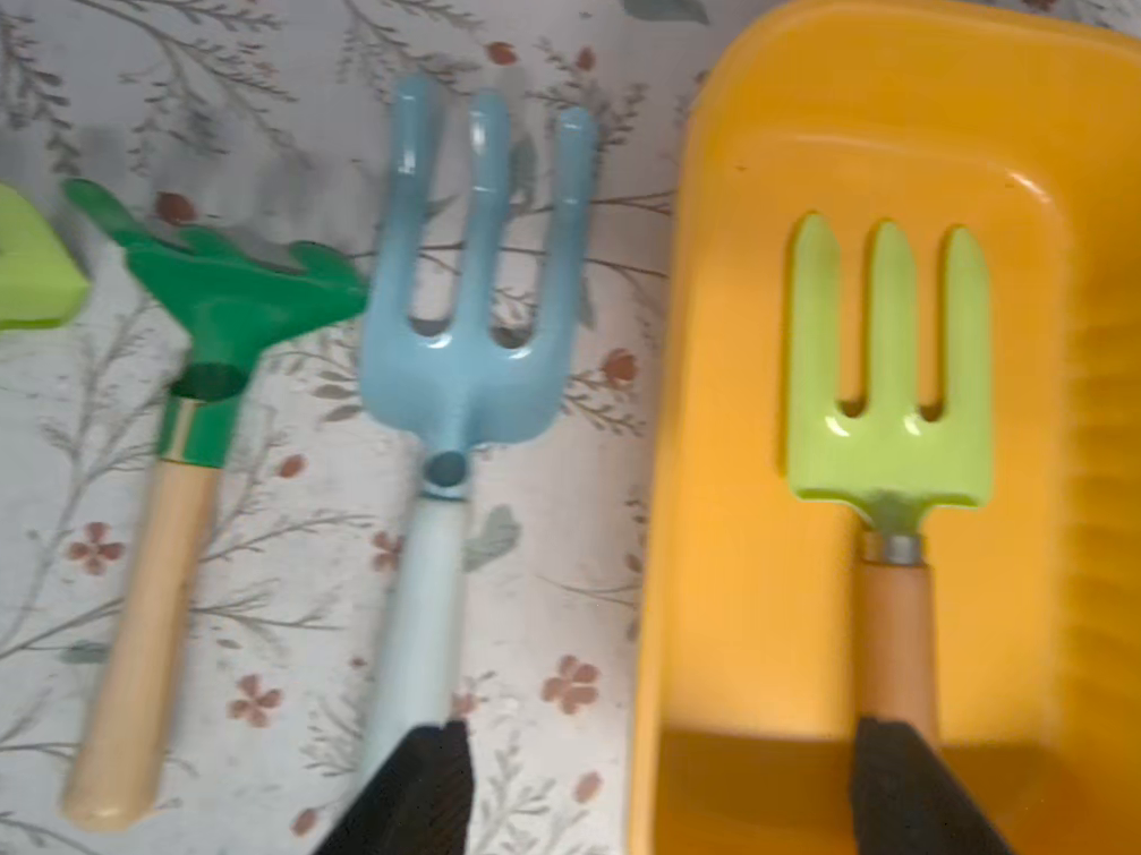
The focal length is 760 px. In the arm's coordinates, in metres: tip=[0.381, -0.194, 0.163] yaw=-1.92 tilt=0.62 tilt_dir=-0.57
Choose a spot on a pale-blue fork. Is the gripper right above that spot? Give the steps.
Pale-blue fork: pixel (476, 310)
Spot straight below the gripper: (580, 568)
Gap right in the picture: about -0.033 m
Gap up in the picture: about 0.075 m
Picture right, in the arm's axes = (cos(yaw), sin(yaw)) = (cos(-1.92), sin(-1.92)) = (-0.342, -0.940)
Picture up, in the arm's axes = (-sin(yaw), cos(yaw)) = (0.940, -0.342)
Move = gap right * picture right + gap up * picture up = -0.033 * (-0.342, -0.940) + 0.075 * (0.940, -0.342) = (0.082, 0.005) m
Target = tip + move = (0.381, -0.194) + (0.082, 0.005) = (0.463, -0.189) m
Length of the move = sqrt(0.082^2 + 0.005^2) = 0.082 m
Lined up (within 0.02 m)? 0.082 >= 0.02, so no
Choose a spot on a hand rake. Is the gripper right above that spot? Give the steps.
Hand rake: pixel (888, 358)
Spot straight below the gripper: (580, 568)
Gap right in the picture: about 0.100 m
Gap up in the picture: about 0.062 m
Picture right, in the arm's axes = (cos(yaw), sin(yaw)) = (cos(-1.92), sin(-1.92)) = (-0.342, -0.940)
Picture up, in the arm's axes = (-sin(yaw), cos(yaw)) = (0.940, -0.342)
Move = gap right * picture right + gap up * picture up = 0.100 * (-0.342, -0.940) + 0.062 * (0.940, -0.342) = (0.024, -0.115) m
Target = tip + move = (0.381, -0.194) + (0.024, -0.115) = (0.405, -0.309) m
Length of the move = sqrt(0.024^2 + (-0.115)^2) = 0.117 m
Lined up (within 0.02 m)? 0.117 >= 0.02, so no
